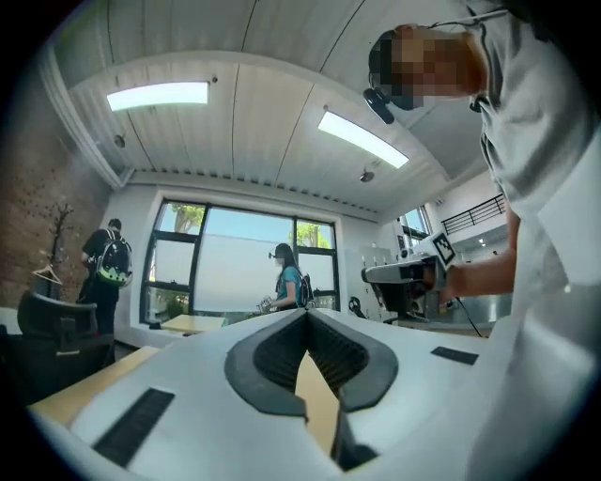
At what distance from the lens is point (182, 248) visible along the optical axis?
5.959 feet

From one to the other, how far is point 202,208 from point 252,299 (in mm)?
1745

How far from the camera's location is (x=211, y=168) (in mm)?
1780

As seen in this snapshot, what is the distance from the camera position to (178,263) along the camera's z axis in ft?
5.711

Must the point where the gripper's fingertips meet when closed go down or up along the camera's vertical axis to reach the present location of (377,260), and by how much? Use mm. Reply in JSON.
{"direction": "down", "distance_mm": 316}

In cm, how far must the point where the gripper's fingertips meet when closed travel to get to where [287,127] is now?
178.7

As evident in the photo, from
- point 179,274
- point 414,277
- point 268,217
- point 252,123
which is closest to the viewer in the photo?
point 414,277

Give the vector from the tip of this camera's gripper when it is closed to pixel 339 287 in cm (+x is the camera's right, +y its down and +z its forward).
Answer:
(68.6, 88.6, 255.6)

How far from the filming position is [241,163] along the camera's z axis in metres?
1.781

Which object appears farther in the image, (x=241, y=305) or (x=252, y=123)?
(x=241, y=305)

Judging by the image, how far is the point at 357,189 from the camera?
2387mm

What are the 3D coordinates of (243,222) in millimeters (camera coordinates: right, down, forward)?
(-1056, -315, 2365)

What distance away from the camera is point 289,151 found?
165.2cm

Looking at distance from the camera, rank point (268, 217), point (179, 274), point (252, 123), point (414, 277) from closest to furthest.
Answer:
point (414, 277)
point (252, 123)
point (179, 274)
point (268, 217)

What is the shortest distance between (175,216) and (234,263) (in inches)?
51.63

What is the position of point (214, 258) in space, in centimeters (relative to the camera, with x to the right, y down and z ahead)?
(-140.5, 29.4, 201.0)

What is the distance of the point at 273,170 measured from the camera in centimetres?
195.5

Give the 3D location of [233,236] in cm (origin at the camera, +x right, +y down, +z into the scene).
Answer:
(-117.9, -6.4, 222.7)

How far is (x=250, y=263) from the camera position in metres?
2.222

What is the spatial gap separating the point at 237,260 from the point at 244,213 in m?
0.846

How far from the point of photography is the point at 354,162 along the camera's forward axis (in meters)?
1.797

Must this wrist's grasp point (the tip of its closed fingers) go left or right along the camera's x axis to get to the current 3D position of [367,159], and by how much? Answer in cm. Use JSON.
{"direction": "right", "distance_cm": 87.6}

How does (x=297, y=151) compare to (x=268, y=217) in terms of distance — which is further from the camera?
(x=268, y=217)

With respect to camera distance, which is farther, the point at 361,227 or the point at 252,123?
the point at 361,227

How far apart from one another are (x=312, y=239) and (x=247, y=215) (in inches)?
51.09

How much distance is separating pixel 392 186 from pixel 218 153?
9.278ft

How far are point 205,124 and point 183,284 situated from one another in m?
2.151
